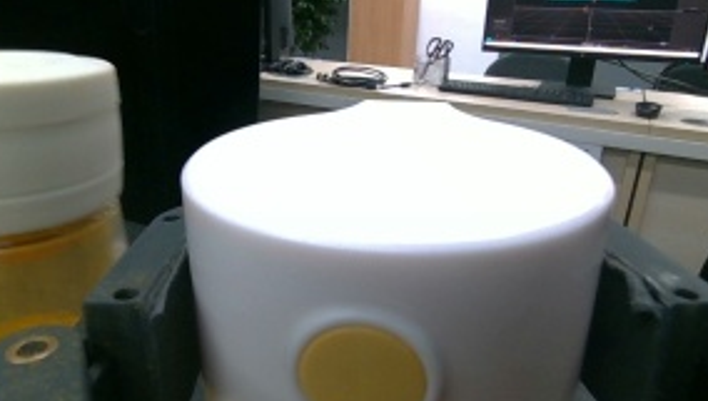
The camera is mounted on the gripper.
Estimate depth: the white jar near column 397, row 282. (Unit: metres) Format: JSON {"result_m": 0.060}
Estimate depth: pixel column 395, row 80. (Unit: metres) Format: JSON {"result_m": 1.746}
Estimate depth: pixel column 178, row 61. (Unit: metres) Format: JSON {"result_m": 1.472}
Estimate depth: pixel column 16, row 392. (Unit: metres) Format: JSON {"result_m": 0.058}
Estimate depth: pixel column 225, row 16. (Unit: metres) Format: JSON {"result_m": 1.432}
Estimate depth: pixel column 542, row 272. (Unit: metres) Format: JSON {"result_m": 0.064}
